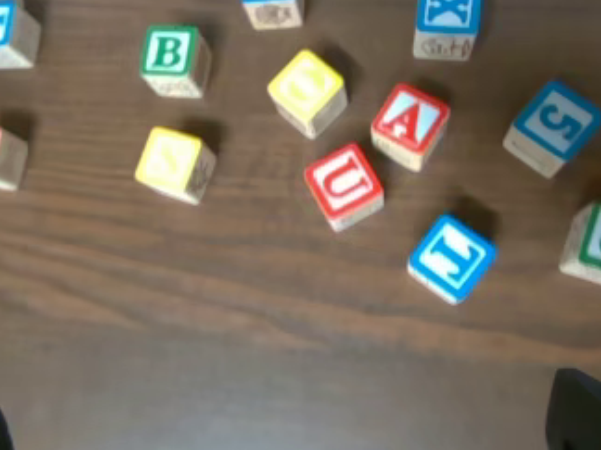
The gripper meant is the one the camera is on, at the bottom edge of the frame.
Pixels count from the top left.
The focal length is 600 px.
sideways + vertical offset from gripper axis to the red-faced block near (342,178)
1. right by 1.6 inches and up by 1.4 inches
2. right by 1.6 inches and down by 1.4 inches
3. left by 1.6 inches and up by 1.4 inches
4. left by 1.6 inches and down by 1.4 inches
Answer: 2.
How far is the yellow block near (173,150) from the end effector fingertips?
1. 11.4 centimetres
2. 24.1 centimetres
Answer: 2.
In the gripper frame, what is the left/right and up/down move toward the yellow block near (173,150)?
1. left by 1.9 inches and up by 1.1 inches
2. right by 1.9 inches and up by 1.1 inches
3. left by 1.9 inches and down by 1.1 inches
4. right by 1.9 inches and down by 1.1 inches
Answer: 3.
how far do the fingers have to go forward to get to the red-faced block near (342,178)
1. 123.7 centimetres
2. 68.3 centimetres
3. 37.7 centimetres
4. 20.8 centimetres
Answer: 4.
